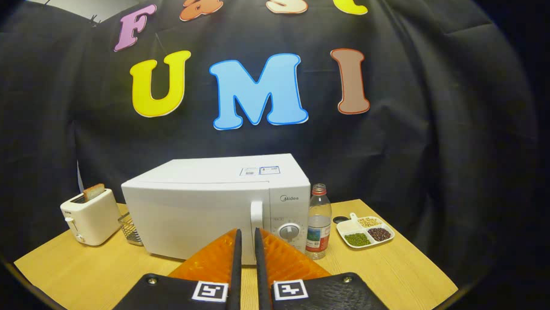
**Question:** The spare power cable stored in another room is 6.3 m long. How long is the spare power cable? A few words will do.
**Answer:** 6.3 m long

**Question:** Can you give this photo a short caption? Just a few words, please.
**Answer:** Robot gripper facing a kitchen setup

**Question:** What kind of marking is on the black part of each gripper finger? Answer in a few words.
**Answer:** A black-and-white square marker

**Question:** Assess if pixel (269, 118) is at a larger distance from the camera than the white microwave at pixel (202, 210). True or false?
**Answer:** true

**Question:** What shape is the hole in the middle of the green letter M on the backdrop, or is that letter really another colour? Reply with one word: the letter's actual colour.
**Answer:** Blue

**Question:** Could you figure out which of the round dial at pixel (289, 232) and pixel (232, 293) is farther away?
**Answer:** the round dial at pixel (289, 232)

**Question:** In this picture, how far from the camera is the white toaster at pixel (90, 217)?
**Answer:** 35.3 centimetres

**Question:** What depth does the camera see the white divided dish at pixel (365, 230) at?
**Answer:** 47.7 centimetres

